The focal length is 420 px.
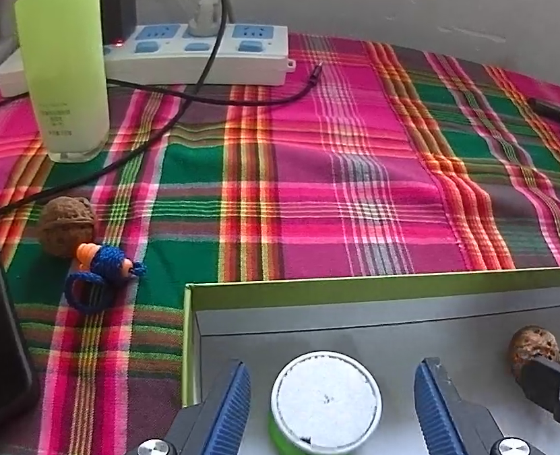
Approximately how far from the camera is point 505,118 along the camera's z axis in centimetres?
32.6

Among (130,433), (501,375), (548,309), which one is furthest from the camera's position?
(548,309)

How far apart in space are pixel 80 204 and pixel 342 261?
12.8 centimetres

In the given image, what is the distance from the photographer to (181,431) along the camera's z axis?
84 millimetres

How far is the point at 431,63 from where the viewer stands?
38.4 centimetres

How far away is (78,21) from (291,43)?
233 millimetres

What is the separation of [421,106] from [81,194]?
258 millimetres

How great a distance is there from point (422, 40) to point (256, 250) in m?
0.418

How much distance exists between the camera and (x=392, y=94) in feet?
1.059

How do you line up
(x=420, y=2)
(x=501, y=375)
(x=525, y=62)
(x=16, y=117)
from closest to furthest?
(x=501, y=375) < (x=16, y=117) < (x=420, y=2) < (x=525, y=62)

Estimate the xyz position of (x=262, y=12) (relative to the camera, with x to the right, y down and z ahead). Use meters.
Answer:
(-0.027, -0.253, 0.442)

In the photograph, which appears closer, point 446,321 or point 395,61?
point 446,321

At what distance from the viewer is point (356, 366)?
0.410 feet

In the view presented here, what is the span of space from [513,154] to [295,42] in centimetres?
22.7

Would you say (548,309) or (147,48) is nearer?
(548,309)

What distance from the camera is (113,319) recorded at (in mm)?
165

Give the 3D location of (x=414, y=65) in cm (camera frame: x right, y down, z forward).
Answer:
(12.8, -16.3, 37.5)

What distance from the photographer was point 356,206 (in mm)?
223

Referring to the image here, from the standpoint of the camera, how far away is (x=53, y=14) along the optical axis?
17.0cm

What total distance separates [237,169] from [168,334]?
10.7 cm

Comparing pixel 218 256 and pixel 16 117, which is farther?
pixel 16 117

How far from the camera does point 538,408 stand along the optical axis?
5.71 inches

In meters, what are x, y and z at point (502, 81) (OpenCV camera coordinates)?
(0.238, -0.167, 0.390)
